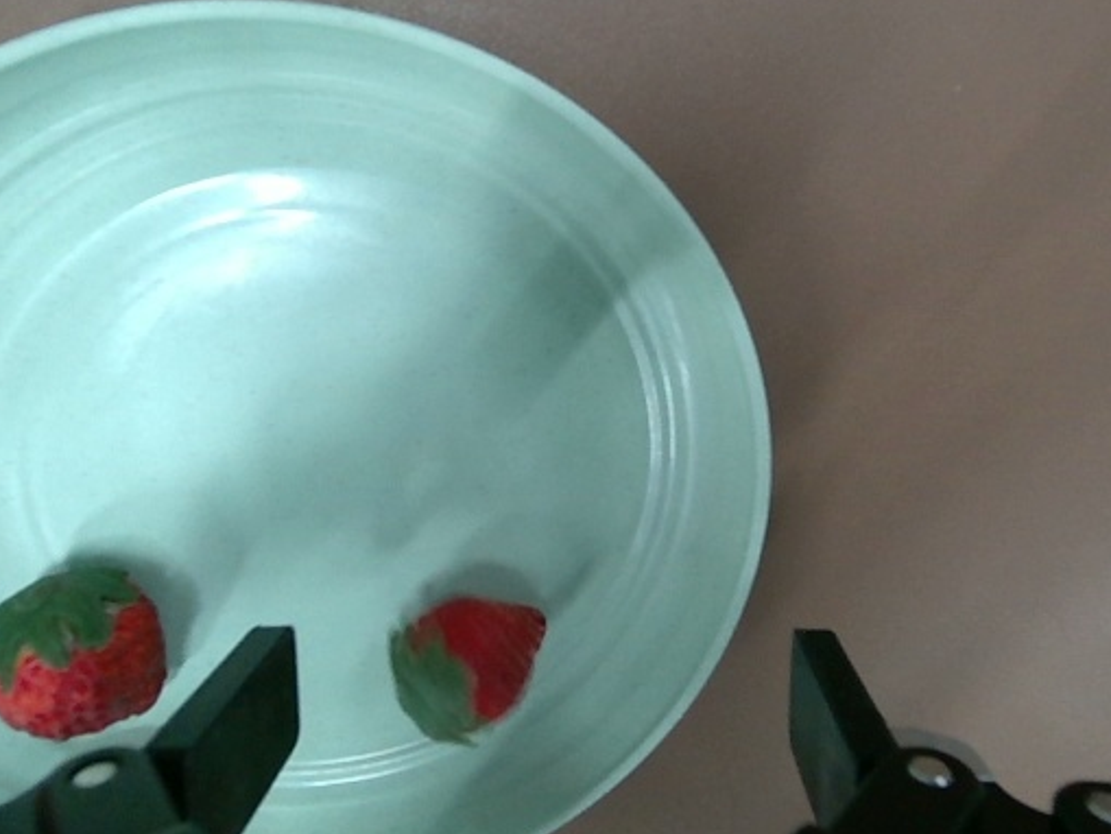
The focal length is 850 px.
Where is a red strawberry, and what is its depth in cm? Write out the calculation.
Position in the image: (73, 658)
Opposite edges: (39, 581), (102, 728)
Apparent size = √((102 − 39)² + (728 − 581)²) = 160 px
True size ≈ 3.2 cm
Depth = focal length × true size / apparent size = 850 × 3.2 / 160 = 17.0 cm
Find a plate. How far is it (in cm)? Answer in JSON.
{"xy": [295, 317], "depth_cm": 18.0}
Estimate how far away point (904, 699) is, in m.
0.239
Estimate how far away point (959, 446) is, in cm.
22.3
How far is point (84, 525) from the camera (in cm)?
18.0
